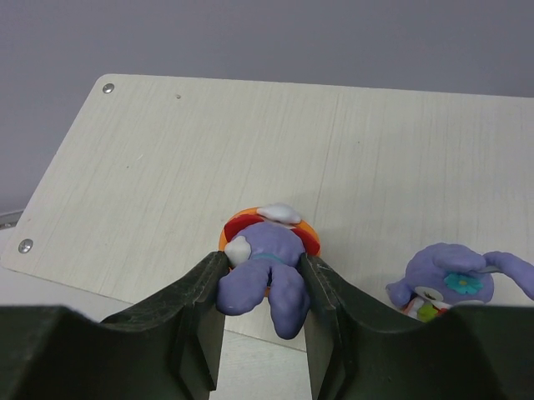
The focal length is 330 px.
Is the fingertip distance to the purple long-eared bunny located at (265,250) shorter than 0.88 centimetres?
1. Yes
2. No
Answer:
2. No
